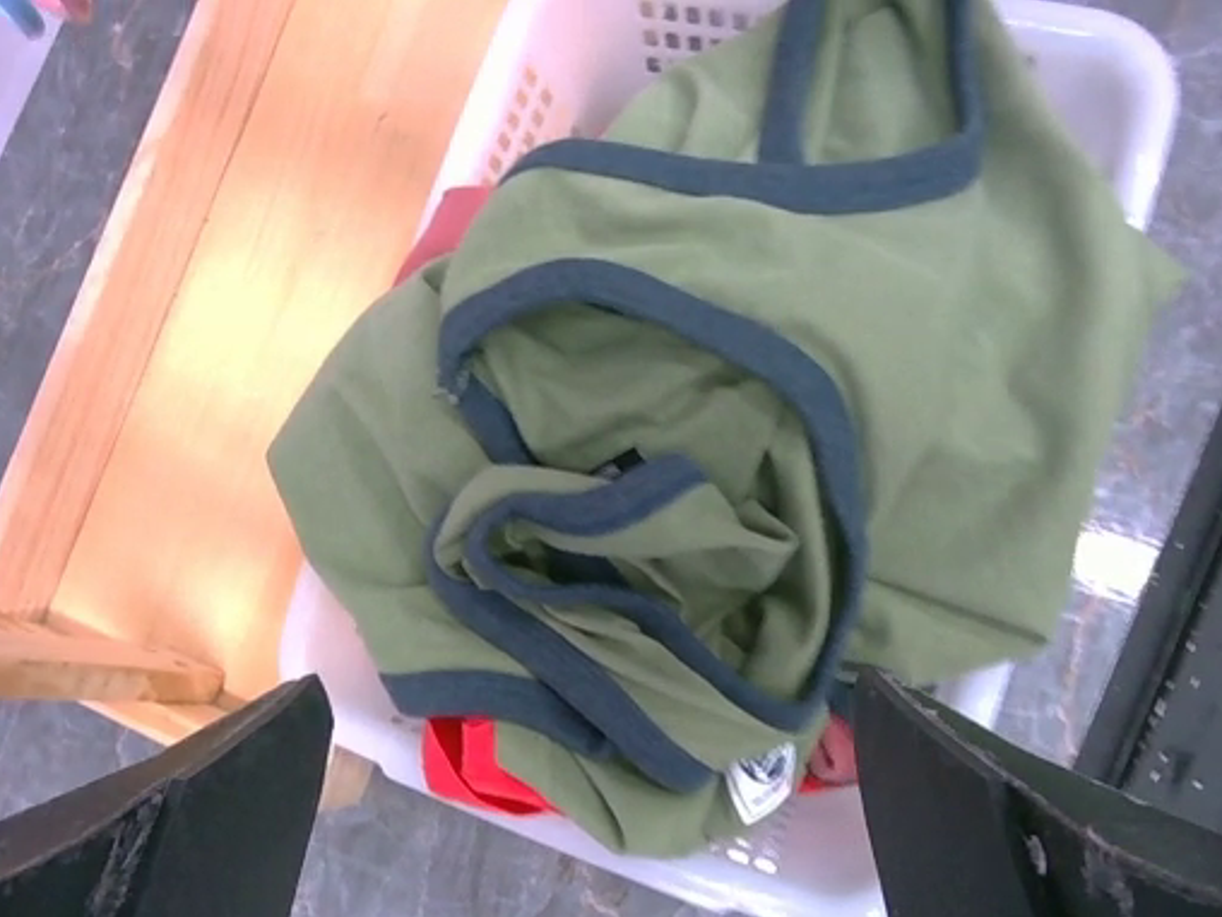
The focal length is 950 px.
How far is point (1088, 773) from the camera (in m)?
0.41
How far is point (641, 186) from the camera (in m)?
0.28
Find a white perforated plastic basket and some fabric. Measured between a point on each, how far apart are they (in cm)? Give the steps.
White perforated plastic basket: pixel (566, 58), depth ≈ 41.7 cm
Fabric: pixel (754, 393), depth ≈ 28.2 cm
Difference across the image ≈ 18.6 cm
Depth difference = 41.7 - 28.2 = 13.5 cm
Straight-line distance = √(difference across the image² + depth difference²) = √(18.6² + 13.5²) = 23.0 cm
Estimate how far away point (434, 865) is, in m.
0.47
